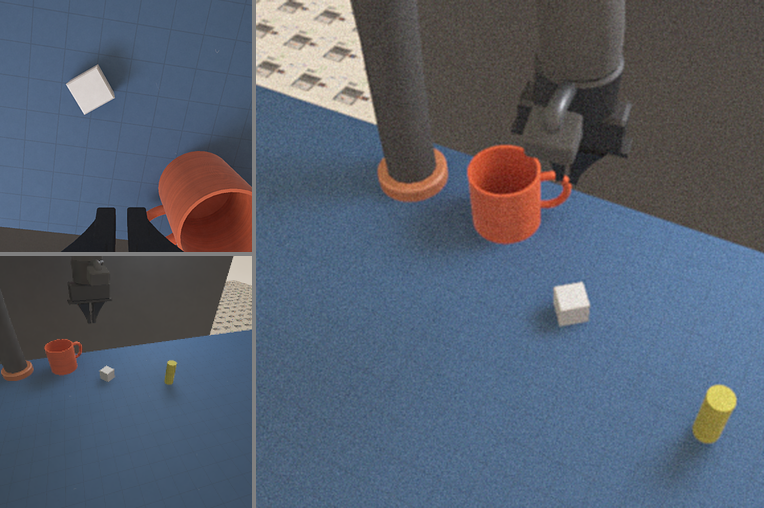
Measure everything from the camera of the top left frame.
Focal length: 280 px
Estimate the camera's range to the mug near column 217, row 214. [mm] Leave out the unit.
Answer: 313
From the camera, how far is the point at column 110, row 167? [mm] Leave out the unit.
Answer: 298
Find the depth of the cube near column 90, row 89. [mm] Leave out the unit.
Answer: 242
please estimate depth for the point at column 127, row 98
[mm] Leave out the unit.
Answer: 278
